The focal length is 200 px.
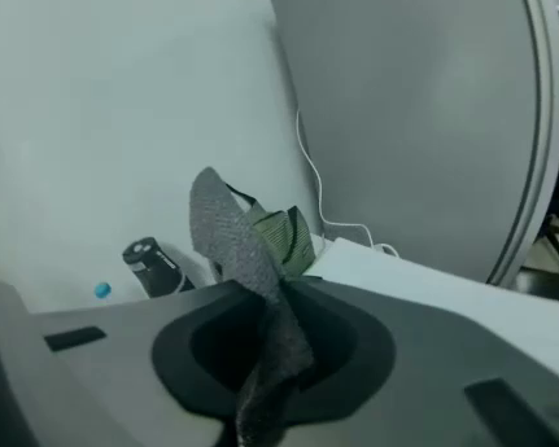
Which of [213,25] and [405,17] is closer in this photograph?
[405,17]

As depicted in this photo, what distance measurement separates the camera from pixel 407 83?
0.261 meters

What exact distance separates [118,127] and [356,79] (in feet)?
1.609

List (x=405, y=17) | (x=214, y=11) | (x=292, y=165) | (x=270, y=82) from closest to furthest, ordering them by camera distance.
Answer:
(x=405, y=17), (x=214, y=11), (x=270, y=82), (x=292, y=165)

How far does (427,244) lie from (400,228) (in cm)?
8.1

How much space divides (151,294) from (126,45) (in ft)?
1.634

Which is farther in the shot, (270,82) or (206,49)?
(270,82)

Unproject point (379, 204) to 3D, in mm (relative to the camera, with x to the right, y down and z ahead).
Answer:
(250, -41, 461)

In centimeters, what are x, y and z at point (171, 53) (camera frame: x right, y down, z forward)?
(-23.6, -34.7, 28.2)

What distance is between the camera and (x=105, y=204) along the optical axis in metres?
0.313

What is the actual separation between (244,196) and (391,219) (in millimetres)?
386

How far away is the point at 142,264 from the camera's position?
31.4 centimetres

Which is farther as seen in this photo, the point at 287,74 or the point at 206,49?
the point at 287,74

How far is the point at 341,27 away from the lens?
252 millimetres

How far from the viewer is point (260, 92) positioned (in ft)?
1.489

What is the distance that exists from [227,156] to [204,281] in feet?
1.088

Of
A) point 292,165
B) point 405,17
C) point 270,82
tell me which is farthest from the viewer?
point 292,165

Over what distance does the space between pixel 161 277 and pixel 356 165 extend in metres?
0.483

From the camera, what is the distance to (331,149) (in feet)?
1.491

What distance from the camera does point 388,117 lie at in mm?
326

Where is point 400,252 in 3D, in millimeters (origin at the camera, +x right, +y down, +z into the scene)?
(328, 90, 500)

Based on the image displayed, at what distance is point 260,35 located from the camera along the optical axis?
0.383 meters

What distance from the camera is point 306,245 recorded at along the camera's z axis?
0.488 metres
